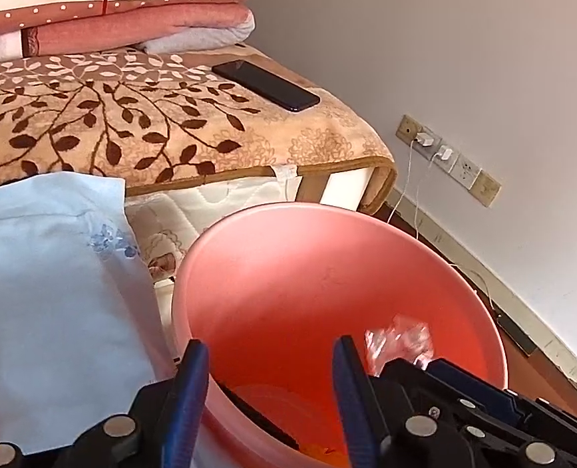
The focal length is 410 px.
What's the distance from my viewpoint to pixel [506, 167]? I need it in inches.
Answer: 44.4 inches.
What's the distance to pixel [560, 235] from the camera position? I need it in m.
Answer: 1.033 meters.
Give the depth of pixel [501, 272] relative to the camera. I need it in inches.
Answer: 47.3 inches.
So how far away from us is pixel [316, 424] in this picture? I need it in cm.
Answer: 38.6 centimeters.
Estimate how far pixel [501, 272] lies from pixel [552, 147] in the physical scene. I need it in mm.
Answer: 434 millimeters.
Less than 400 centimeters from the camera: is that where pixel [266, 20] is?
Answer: Yes.
